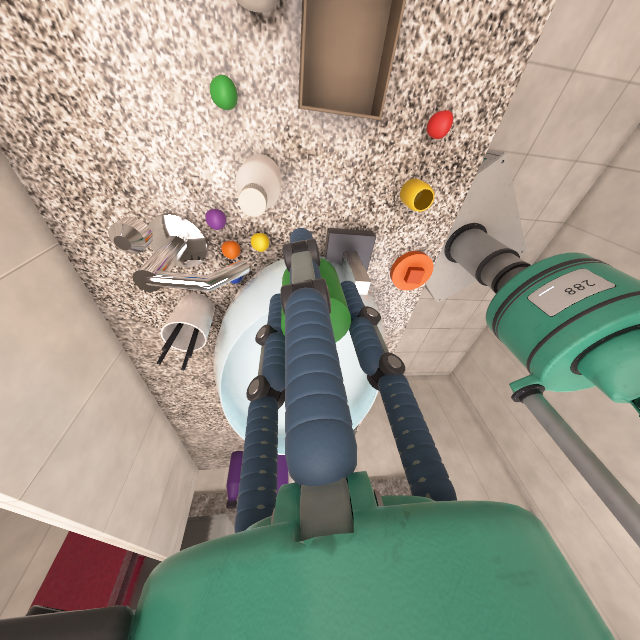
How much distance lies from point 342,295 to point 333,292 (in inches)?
0.42

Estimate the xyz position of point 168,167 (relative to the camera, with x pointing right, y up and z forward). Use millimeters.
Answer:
(-259, 261, 412)

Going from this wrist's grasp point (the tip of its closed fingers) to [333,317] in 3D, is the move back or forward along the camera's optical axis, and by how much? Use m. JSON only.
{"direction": "back", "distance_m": 0.026}

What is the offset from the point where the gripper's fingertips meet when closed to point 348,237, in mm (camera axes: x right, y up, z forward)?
(65, 145, 318)

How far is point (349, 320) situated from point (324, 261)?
1.98 inches

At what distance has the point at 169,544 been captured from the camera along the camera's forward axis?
963 mm

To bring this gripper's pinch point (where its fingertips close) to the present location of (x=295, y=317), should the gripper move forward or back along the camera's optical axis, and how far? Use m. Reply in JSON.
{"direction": "back", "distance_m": 0.098}

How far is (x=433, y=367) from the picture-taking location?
238.0cm

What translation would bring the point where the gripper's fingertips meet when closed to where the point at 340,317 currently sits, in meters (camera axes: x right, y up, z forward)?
(0.019, -0.022, -0.025)

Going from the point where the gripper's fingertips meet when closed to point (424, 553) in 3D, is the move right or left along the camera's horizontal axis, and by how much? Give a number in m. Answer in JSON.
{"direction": "right", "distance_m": 0.021}

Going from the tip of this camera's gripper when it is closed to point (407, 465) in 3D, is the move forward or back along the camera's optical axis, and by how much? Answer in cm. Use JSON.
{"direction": "back", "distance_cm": 7.6}

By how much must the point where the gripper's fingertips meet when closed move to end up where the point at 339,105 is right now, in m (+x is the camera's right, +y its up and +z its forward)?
(0.037, 0.312, 0.202)

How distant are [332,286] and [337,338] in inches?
1.39

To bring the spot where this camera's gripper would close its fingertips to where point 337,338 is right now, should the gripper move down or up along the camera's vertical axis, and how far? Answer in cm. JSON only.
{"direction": "down", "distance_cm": 3.6}

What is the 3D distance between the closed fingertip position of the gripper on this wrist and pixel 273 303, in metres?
0.031

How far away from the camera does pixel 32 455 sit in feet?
1.406

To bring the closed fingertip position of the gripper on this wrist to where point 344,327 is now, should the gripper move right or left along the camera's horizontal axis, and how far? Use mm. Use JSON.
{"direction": "right", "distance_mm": 22}

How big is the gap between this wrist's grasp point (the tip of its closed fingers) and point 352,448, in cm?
13.5

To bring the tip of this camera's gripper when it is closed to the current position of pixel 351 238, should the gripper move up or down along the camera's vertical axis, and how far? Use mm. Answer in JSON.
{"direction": "up", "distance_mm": 144}

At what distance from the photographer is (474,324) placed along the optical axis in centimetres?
202.6
